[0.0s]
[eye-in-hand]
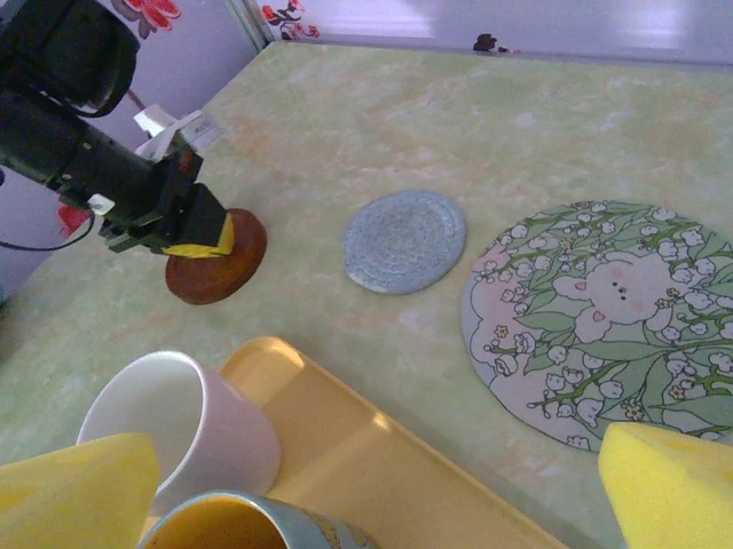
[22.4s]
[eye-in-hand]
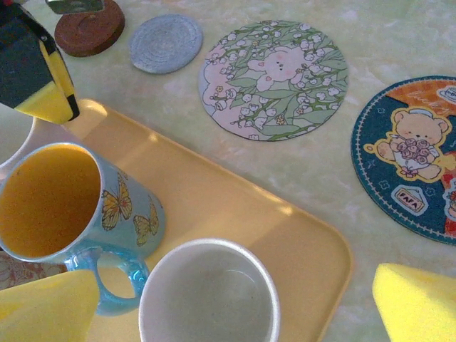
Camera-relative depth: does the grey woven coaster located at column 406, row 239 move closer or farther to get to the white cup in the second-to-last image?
closer
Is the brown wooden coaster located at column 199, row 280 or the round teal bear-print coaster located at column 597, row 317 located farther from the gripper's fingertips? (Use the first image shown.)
the brown wooden coaster
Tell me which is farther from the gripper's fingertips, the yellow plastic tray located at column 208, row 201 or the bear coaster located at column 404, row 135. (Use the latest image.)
the bear coaster
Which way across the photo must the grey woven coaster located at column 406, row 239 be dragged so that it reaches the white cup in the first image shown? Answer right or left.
left
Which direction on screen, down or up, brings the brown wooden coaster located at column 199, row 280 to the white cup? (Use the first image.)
down
